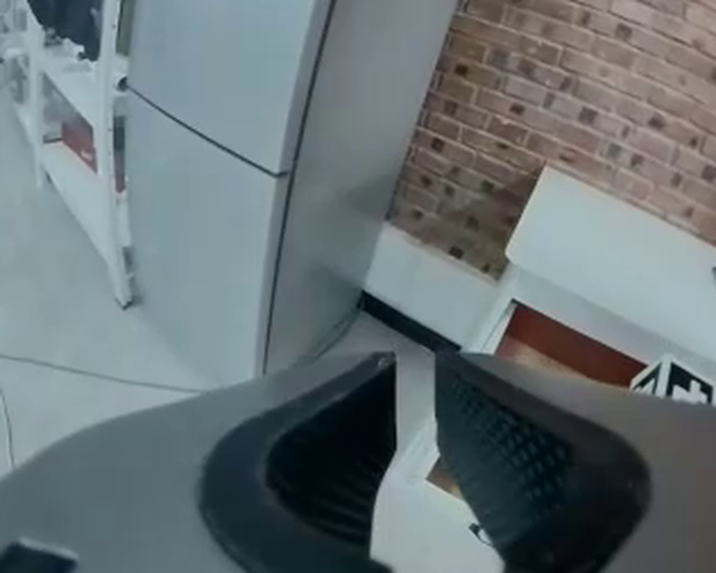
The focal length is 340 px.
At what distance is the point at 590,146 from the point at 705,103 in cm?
32.4

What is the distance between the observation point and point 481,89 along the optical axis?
2.520ft

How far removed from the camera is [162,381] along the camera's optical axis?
36.65 inches

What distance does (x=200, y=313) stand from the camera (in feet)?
2.703

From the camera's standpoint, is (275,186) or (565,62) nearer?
(275,186)

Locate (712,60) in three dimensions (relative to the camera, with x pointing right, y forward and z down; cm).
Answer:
(83.7, 42.1, -47.0)

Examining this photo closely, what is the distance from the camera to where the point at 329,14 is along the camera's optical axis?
14.45 inches

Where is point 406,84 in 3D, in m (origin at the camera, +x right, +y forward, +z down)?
(0.103, 0.669, -0.450)

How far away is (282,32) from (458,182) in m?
0.706

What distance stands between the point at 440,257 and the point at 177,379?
85.2 centimetres

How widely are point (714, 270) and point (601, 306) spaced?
1.512ft

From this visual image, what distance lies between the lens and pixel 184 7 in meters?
0.428

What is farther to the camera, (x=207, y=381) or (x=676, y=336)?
(x=207, y=381)

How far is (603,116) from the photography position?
2.096ft

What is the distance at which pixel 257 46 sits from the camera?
15.44 inches

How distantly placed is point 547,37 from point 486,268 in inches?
27.57

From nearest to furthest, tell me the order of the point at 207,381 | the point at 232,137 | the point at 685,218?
the point at 232,137 < the point at 685,218 < the point at 207,381

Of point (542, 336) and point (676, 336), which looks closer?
point (676, 336)

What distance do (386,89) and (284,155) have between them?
0.975 feet

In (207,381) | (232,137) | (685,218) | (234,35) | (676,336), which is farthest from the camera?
(207,381)

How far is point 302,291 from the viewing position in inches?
32.30

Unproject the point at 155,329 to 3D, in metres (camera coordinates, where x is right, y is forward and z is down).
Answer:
(-0.621, 1.035, 0.157)

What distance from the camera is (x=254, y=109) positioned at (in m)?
0.445
